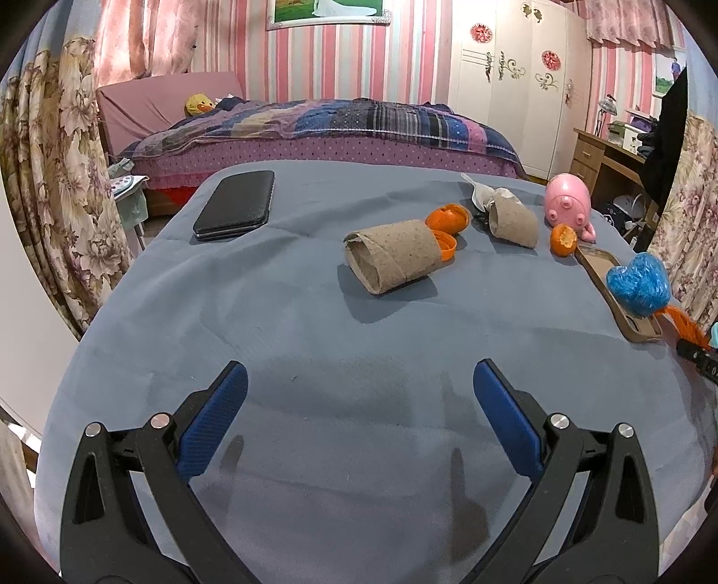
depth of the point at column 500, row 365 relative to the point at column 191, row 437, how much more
about 9 cm

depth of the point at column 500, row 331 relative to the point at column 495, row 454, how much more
about 6 cm

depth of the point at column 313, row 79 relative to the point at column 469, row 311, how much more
about 220 cm

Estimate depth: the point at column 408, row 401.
about 13 cm

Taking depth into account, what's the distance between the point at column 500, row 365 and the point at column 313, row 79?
about 327 cm

